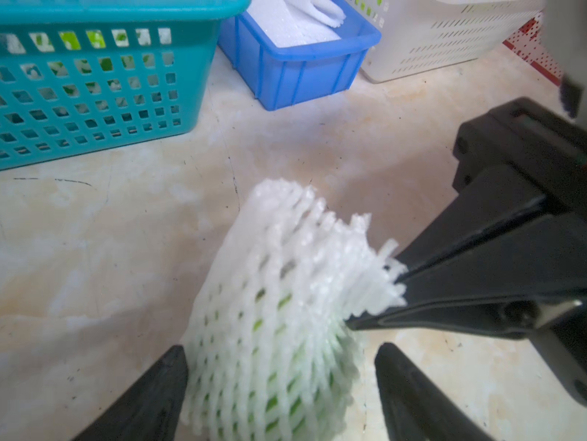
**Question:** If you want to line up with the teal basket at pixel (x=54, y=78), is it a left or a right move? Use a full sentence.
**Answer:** Measured against the claw, the teal basket at pixel (x=54, y=78) lies left.

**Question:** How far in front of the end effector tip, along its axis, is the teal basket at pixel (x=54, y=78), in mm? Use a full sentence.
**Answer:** Along where the gripper points, the separation between its tips and the teal basket at pixel (x=54, y=78) is 78 millimeters.

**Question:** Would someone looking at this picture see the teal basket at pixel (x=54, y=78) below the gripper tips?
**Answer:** No.

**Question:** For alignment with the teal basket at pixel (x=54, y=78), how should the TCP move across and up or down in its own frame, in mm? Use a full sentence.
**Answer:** The alignment correction needed for the teal basket at pixel (x=54, y=78) in gripper coordinates is 114 millimeters left and 90 millimeters up.

